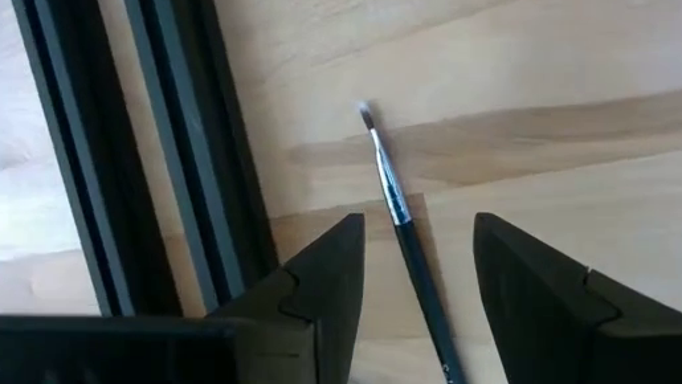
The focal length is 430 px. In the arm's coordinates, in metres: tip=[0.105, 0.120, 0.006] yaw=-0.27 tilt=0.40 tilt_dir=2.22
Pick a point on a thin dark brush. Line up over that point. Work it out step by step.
Thin dark brush: pixel (395, 212)
Where the gripper would land: (426, 209)
Gap right in the image ≈ -0.010 m
Gap up in the image ≈ -0.002 m
Image right, in the arm's axes = (cos(yaw), sin(yaw)) = (cos(-0.27), sin(-0.27)) = (0.964, -0.267)
Image up, in the arm's axes = (-sin(yaw), cos(yaw)) = (0.267, 0.964)
Move = gap right × image right + gap up × image up = -0.010 × (0.964, -0.267) + (-0.002) × (0.267, 0.964) = (-0.010, 0.001) m
Target = tip + move = (0.105, 0.120) + (-0.010, 0.001) = (0.095, 0.121) m
Distance to move = √((-0.010)² + 0.001²) = 0.010 m
Lined up before moving (within 0.02 m)? 0.010 < 0.02, so yes
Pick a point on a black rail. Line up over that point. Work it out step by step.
Black rail: pixel (156, 113)
Where the gripper would land: (426, 209)
Gap right in the image ≈ -0.093 m
Gap up in the image ≈ 0.030 m
Image right, in the arm's axes = (cos(yaw), sin(yaw)) = (cos(-0.27), sin(-0.27)) = (0.964, -0.267)
Image up, in the arm's axes = (-sin(yaw), cos(yaw)) = (0.267, 0.964)
Move = gap right × image right + gap up × image up = -0.093 × (0.964, -0.267) + 0.030 × (0.267, 0.964) = (-0.082, 0.054) m
Target = tip + move = (0.105, 0.120) + (-0.082, 0.054) = (0.023, 0.174) m
Distance to move = √((-0.082)² + 0.054²) = 0.098 m
Lined up before moving (within 0.02 m)? 0.098 ≥ 0.02, so no
